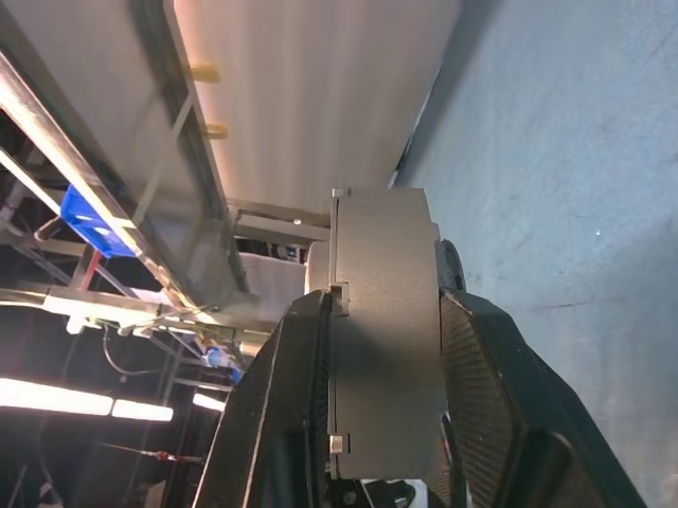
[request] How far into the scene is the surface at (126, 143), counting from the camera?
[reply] around 54.4 cm
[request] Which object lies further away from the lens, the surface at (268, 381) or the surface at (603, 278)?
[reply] the surface at (603, 278)
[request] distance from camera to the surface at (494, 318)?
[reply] around 7.9 cm
